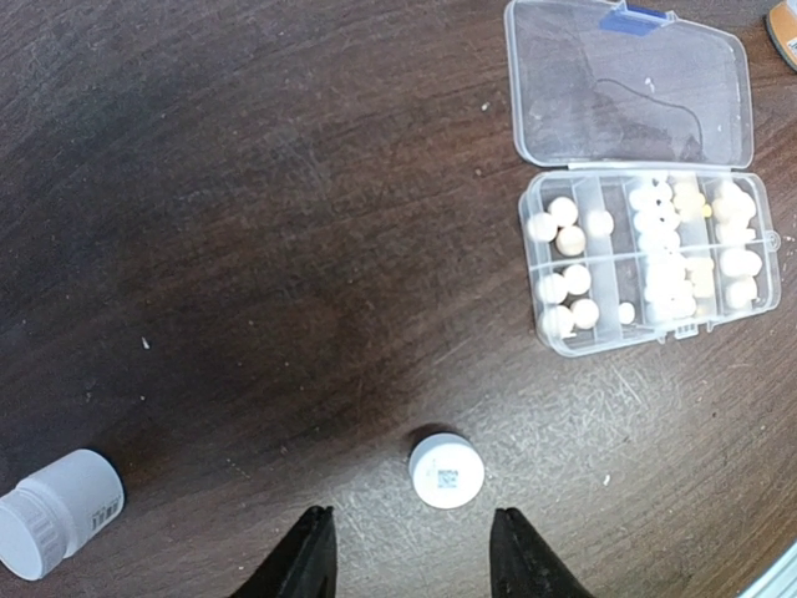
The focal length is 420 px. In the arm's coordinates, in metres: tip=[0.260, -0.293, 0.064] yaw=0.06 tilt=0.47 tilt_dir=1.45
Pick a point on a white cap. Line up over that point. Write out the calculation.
White cap: pixel (446, 467)
Spot straight below the gripper: (399, 460)
Error right in the picture ≈ 0.016 m
Error up in the picture ≈ 0.000 m
Picture right, in the arm's axes = (cos(yaw), sin(yaw)) = (cos(0.06), sin(0.06)) = (0.998, 0.060)
Picture up, in the arm's axes = (-sin(yaw), cos(yaw)) = (-0.060, 0.998)
Move = error right * picture right + error up * picture up = 0.016 * (0.998, 0.060) + 0.000 * (-0.060, 0.998) = (0.016, 0.001) m
Target = tip + move = (0.260, -0.293) + (0.016, 0.001) = (0.276, -0.292) m
Length of the move = sqrt(0.016^2 + 0.001^2) = 0.016 m
Already lined up (within 0.02 m)? 0.016 < 0.02, so yes
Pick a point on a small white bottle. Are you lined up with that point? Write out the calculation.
Small white bottle: pixel (72, 495)
Spot straight below the gripper: (399, 460)
Error right in the picture ≈ -0.121 m
Error up in the picture ≈ -0.014 m
Picture right, in the arm's axes = (cos(yaw), sin(yaw)) = (cos(0.06), sin(0.06)) = (0.998, 0.060)
Picture up, in the arm's axes = (-sin(yaw), cos(yaw)) = (-0.060, 0.998)
Move = error right * picture right + error up * picture up = -0.121 * (0.998, 0.060) + (-0.014) * (-0.060, 0.998) = (-0.120, -0.021) m
Target = tip + move = (0.260, -0.293) + (-0.120, -0.021) = (0.140, -0.314) m
Length of the move = sqrt((-0.120)^2 + (-0.021)^2) = 0.122 m
Lined up (within 0.02 m)? 0.122 >= 0.02, so no
